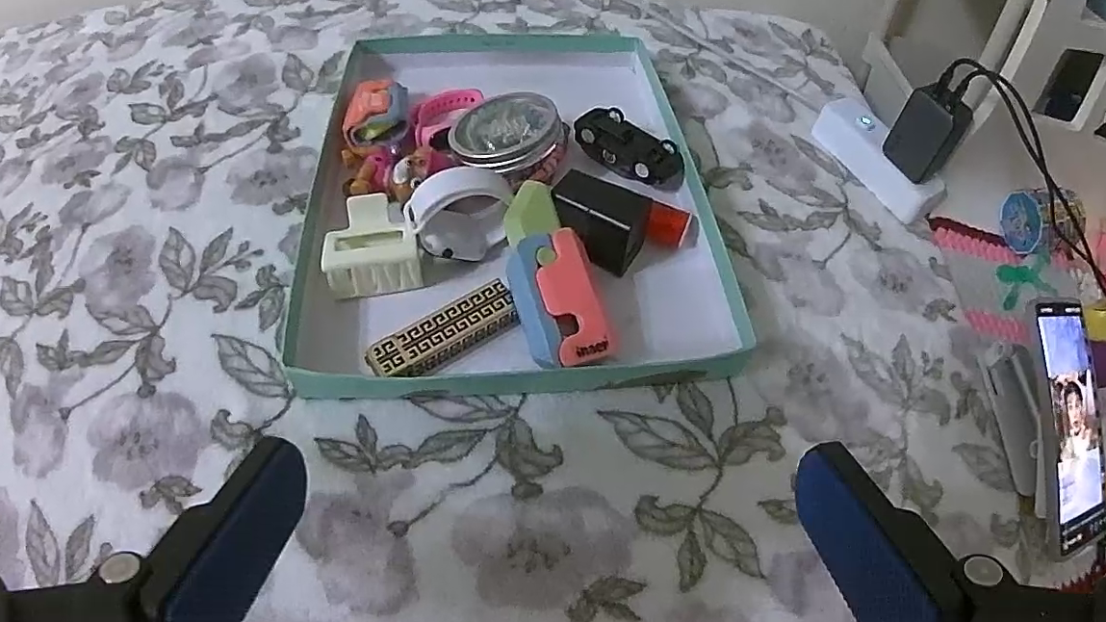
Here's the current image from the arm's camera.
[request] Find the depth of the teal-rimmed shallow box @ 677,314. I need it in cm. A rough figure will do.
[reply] 32
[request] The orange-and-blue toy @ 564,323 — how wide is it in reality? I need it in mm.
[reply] 40
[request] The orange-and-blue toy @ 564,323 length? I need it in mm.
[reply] 71
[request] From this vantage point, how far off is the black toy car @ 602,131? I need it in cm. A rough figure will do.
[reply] 38
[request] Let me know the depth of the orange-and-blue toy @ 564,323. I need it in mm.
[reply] 290
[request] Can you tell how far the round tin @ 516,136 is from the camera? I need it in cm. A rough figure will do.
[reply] 35
